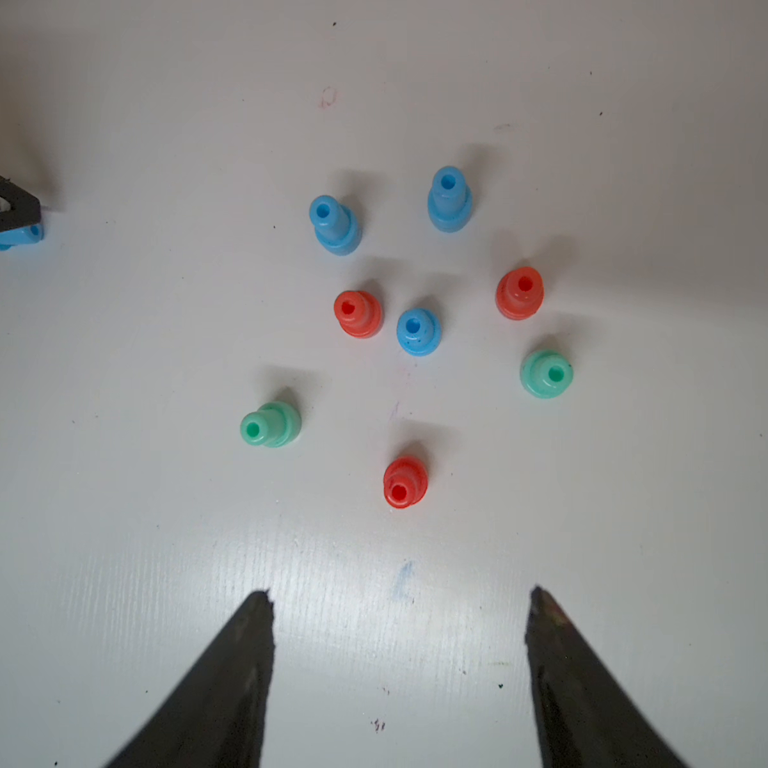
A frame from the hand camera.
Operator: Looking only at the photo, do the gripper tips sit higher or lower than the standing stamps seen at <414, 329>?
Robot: lower
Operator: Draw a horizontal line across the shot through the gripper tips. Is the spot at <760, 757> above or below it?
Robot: below
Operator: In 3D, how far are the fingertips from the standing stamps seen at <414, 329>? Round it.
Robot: ~0.16 m
